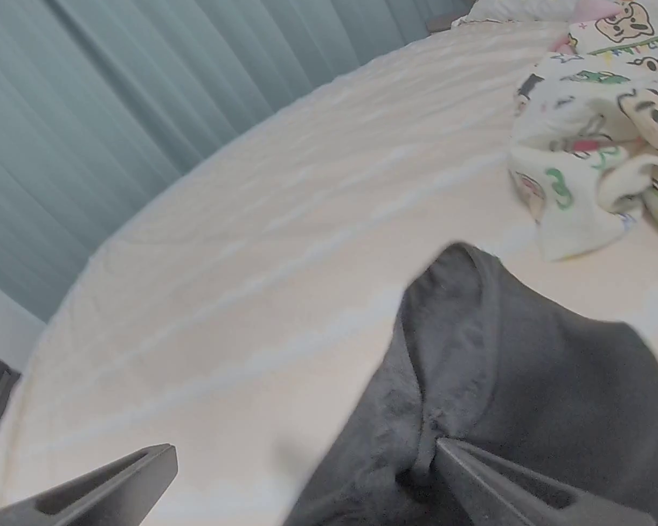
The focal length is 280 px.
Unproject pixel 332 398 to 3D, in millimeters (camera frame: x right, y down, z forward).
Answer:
(3, 64, 123)

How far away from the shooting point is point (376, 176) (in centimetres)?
25.2

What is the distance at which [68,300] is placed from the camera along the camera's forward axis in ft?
2.241

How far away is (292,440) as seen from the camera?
0.115 m

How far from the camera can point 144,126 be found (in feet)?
3.339

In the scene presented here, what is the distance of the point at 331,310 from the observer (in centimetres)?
16.4

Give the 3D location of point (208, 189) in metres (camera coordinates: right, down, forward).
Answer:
(-0.240, -0.156, 0.535)

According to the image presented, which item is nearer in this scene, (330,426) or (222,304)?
(330,426)

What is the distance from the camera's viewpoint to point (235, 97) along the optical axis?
3.469 feet

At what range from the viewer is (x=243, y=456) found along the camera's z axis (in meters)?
0.117

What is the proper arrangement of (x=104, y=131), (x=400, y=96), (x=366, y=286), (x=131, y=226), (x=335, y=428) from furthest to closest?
(x=104, y=131) > (x=131, y=226) > (x=400, y=96) > (x=366, y=286) > (x=335, y=428)

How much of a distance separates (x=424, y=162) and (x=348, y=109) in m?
0.301

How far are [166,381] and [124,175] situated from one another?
1364 millimetres

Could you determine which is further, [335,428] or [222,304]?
[222,304]

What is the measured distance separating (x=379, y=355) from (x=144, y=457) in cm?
10.7

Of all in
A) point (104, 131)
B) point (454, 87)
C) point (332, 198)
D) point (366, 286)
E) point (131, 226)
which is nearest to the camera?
point (366, 286)

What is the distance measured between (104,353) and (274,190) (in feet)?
0.993

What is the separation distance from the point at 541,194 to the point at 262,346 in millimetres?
183

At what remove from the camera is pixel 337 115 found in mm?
467

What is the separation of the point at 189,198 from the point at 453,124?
531 millimetres

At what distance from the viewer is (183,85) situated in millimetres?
977

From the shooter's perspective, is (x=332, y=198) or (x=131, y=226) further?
(x=131, y=226)

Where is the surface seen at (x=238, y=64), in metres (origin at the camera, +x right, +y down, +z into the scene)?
(-0.337, -0.812, 0.984)
